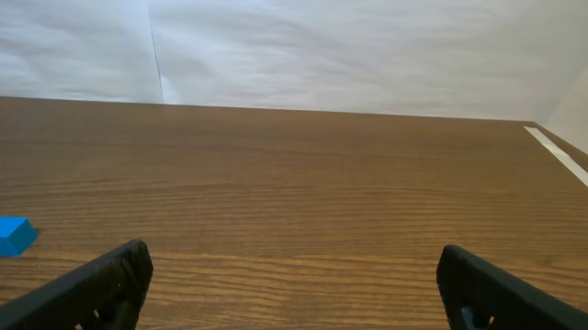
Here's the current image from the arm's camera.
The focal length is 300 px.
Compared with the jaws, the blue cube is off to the left.
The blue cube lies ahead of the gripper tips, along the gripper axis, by 14.3 centimetres.
